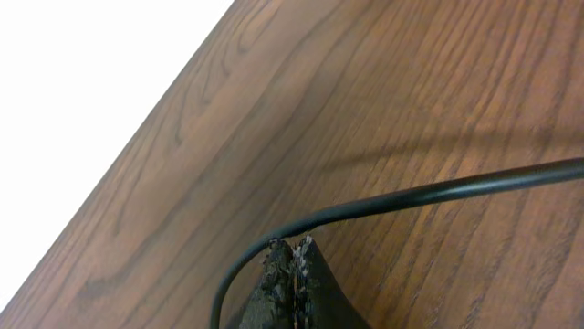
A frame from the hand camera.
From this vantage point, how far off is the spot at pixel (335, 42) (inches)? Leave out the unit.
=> 7.8
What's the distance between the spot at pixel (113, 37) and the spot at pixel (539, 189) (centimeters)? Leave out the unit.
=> 26.6
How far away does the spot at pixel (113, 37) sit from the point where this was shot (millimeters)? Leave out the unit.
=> 213
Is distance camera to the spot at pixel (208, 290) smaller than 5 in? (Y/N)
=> N.
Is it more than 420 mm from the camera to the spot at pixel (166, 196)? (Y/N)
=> N.
